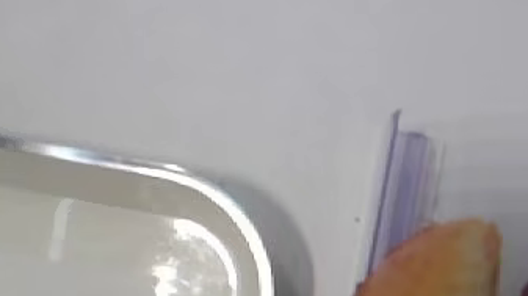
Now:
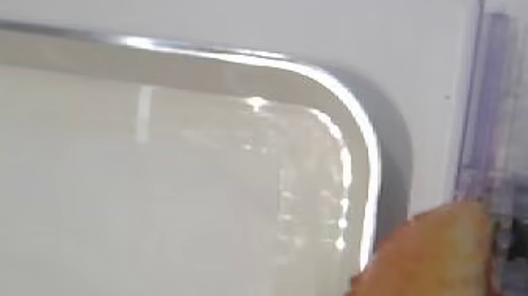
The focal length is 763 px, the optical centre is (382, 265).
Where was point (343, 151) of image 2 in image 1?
[231, 273]
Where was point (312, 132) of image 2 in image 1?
[197, 253]
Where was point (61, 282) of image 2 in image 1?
out of view
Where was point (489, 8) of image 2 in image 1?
[405, 127]
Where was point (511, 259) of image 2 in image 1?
out of view
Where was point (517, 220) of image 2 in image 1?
out of view
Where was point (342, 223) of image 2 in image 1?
out of view
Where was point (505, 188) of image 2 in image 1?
out of view
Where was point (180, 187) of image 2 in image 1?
out of view
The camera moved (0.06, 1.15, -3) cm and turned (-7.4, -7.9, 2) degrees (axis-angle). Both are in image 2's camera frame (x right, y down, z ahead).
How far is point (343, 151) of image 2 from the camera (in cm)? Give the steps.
Match in image 1: (231, 273)
Lens distortion: small
With the camera's turn undone = (231, 273) rotated by (7.4, 7.9, -2) degrees = (336, 178)
Parallax in y = 178 - 151 = 27 px
Pixels from centre = 178 - 265 = -87 px
Depth = (focal length × move down - pixels from centre × move ahead) / parallax = (763 × 1.15 - (-87) × (-3)) / 27 = (877.45 - 261) / 27 = 616.45 / 27 = 22.8 cm
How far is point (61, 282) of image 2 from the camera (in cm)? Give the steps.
Match in image 1: out of view, so can't triangulate
Depth ≈ 24.1 cm
